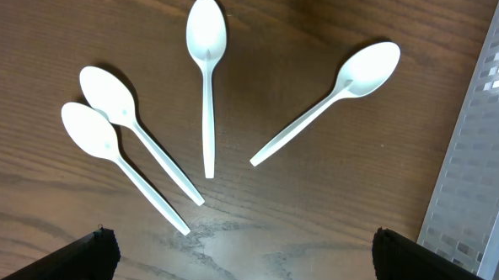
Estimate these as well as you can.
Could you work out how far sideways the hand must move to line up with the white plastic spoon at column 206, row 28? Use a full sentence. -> In the left-right direction, the white plastic spoon at column 206, row 28 is displaced from the claw by 32 millimetres to the left.
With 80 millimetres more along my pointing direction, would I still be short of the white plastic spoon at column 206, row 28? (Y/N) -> Y
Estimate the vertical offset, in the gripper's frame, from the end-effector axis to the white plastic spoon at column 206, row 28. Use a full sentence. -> The up/down move of the end effector in its own frame that lines it up with the white plastic spoon at column 206, row 28 is 61 millimetres up.
